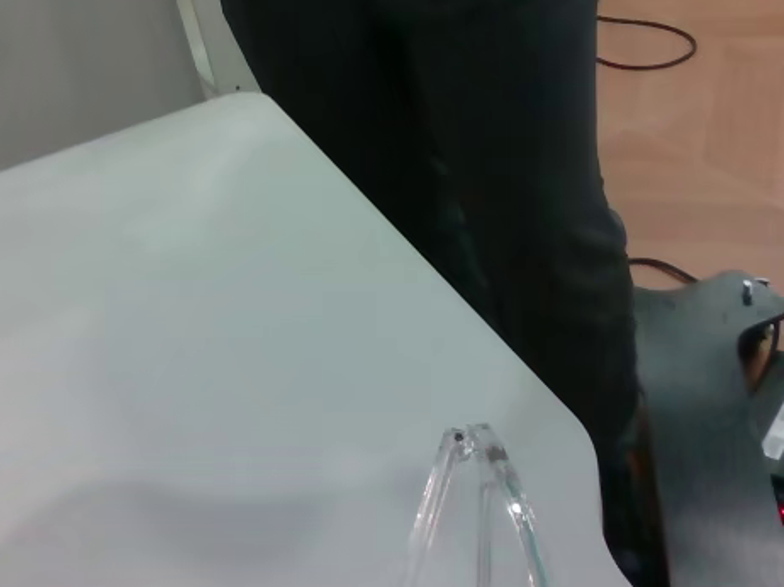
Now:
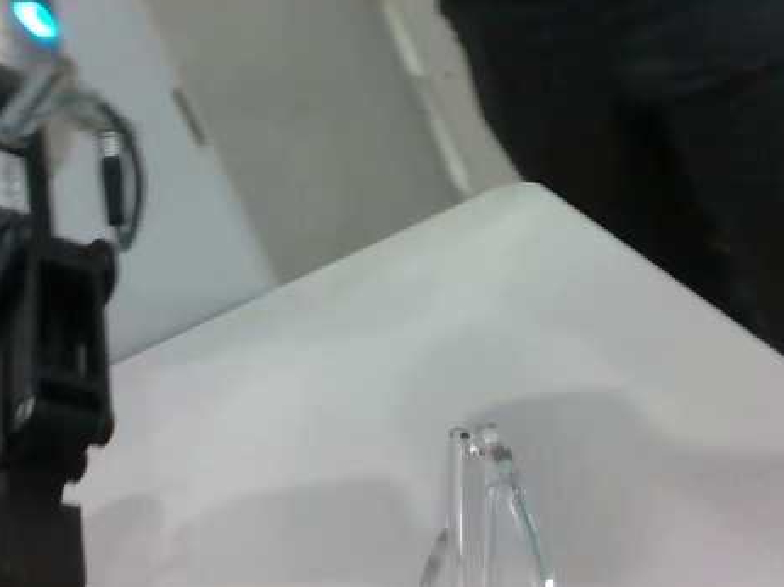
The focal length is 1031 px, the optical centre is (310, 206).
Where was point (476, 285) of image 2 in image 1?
[195, 205]
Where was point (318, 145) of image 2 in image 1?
[53, 11]
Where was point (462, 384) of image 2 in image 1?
[165, 318]
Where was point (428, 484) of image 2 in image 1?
[112, 434]
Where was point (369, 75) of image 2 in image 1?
out of view
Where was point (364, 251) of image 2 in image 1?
[78, 150]
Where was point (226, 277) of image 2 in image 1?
out of view
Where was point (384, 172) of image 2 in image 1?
[124, 49]
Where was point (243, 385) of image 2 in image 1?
out of view
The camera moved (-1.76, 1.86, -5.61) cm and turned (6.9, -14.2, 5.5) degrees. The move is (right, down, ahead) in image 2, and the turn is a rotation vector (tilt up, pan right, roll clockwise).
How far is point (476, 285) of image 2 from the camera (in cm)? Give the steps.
Same point in image 1: (195, 205)
Lens distortion: small
Corrected for the turn = (195, 205) rotated by (-6.9, 14.2, -5.5) degrees = (458, 329)
Shift in y = 329 - 285 = 44 px
Pixels from centre = 329 - 206 = 123 px
Depth = (focal length * move down - pixels from centre * move ahead) / shift = (1031 * 1.86 - 123 * (-5.61)) / 44 = (1917.66 - (-690.03)) / 44 = 2607.69 / 44 = 59.3 cm
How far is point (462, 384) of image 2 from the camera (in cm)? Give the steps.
Same point in image 1: (165, 318)
Lens distortion: small
Corrected for the turn = (165, 318) rotated by (-6.9, 14.2, -5.5) degrees = (439, 447)
Shift in y = 447 - 384 = 63 px
Pixels from centre = 447 - 206 = 241 px
Depth = (focal length * move down - pixels from centre * move ahead) / shift = (1031 * 1.86 - 241 * (-5.61)) / 63 = (1917.66 - (-1352.01)) / 63 = 3269.67 / 63 = 51.9 cm
